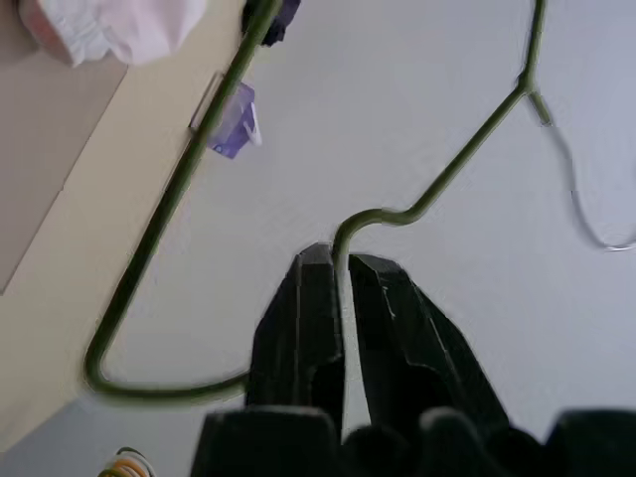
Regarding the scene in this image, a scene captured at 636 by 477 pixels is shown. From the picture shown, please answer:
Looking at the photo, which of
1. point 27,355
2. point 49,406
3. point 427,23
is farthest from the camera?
point 427,23

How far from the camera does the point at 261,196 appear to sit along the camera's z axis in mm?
687

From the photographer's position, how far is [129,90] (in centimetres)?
35.5

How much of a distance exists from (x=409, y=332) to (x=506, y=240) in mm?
705

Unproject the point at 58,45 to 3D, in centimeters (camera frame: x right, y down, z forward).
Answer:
(-13.9, -10.4, 20.9)

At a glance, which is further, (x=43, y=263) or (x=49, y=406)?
(x=49, y=406)

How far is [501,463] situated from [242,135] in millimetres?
576

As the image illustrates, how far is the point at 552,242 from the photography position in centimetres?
70.9

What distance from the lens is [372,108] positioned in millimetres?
721

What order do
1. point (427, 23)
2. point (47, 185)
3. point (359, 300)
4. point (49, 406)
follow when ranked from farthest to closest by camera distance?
point (427, 23) → point (49, 406) → point (47, 185) → point (359, 300)

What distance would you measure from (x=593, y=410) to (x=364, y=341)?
0.129 ft

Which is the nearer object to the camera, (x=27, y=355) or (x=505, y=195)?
(x=27, y=355)

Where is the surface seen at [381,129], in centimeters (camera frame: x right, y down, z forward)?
(11.9, -20.0, 72.0)

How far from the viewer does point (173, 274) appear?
0.663m

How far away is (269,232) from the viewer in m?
0.686

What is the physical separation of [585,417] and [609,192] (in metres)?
0.854

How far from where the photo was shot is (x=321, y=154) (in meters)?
0.703

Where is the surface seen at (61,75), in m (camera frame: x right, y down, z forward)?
(-0.173, -0.111, 0.264)

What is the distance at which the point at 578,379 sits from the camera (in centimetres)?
70.6

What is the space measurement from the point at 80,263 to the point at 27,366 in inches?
5.04

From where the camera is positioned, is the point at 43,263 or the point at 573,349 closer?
the point at 43,263

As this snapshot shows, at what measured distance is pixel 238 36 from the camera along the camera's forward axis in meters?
0.578

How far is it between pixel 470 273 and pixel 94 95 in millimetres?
609
